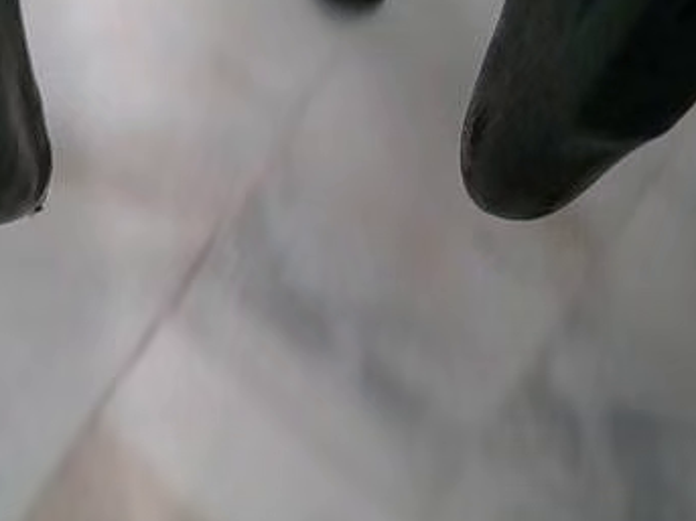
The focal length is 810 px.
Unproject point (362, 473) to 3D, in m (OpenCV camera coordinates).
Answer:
(0.010, 0.181, 0.696)

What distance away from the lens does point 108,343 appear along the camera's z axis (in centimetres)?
65.3

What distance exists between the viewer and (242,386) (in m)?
0.672

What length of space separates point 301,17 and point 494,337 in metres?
0.309

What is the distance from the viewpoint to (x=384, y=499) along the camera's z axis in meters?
0.702

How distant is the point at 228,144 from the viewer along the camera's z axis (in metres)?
0.660

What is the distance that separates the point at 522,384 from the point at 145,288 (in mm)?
327

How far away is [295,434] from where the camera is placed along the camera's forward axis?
0.684 m

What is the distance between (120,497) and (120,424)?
64 millimetres

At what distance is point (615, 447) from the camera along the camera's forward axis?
0.738m

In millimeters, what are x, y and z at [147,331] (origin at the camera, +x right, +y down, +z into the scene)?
(-166, 59, 657)

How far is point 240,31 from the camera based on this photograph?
0.650 m

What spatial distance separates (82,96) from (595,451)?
529 millimetres

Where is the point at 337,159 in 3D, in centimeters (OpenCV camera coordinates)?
(-1.0, -8.2, 66.9)

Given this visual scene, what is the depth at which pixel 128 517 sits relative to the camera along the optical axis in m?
0.671

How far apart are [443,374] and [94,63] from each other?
38.4cm

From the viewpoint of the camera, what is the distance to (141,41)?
637 millimetres

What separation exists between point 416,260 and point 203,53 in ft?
0.795
